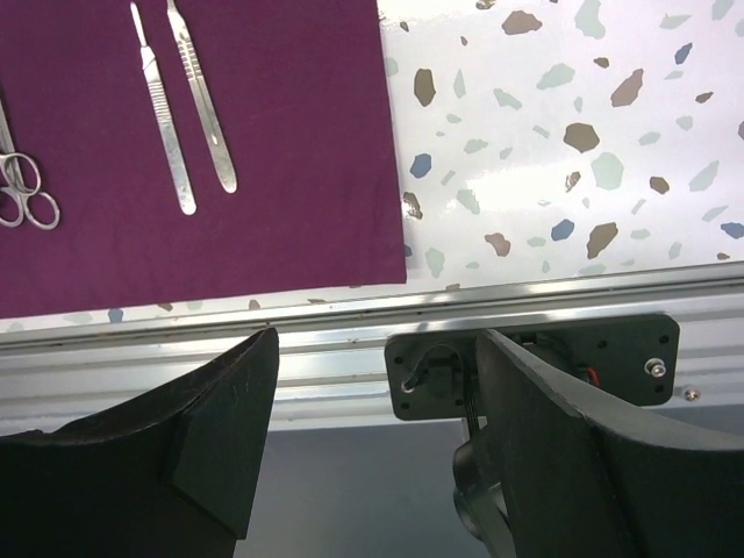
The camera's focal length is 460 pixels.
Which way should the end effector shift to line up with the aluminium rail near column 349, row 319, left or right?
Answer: left
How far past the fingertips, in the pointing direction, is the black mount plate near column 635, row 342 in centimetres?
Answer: 9.0 centimetres
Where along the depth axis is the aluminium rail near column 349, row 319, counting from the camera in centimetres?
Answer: 33.3 centimetres
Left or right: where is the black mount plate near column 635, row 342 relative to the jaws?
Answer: right
